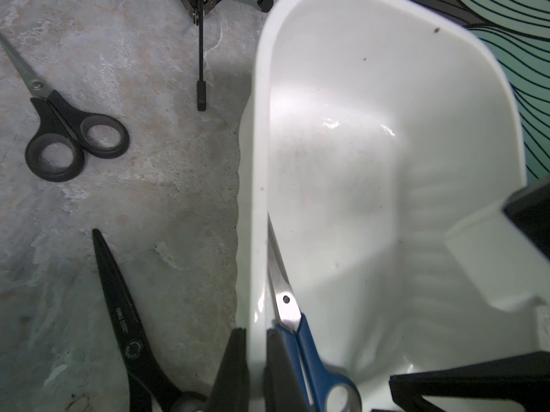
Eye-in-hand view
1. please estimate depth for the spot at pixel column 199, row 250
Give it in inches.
about 6.5 in
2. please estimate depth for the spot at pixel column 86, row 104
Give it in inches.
about 6.8 in
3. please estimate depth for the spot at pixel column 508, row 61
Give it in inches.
about 15.3 in
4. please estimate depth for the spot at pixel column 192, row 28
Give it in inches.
about 9.5 in
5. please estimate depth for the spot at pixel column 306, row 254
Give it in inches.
about 6.9 in
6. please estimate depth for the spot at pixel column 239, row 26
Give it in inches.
about 10.5 in
